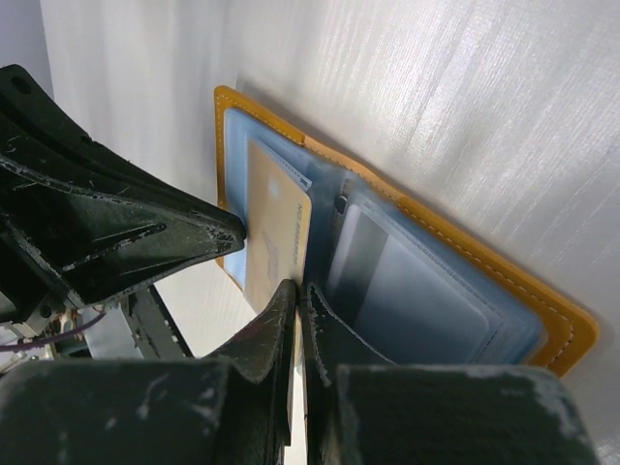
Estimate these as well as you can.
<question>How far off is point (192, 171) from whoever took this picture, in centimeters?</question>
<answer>Its depth is about 23.2 cm.</answer>
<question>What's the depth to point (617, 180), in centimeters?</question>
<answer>Roughly 7.5 cm from the viewpoint.</answer>
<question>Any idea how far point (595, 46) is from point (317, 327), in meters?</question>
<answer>0.083 m</answer>
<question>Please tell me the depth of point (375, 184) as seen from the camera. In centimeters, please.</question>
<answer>The camera is 12.0 cm from point (375, 184).</answer>
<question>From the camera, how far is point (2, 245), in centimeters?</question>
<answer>Maybe 15.4 cm.</answer>
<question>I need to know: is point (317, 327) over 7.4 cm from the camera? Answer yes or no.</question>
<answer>Yes.</answer>
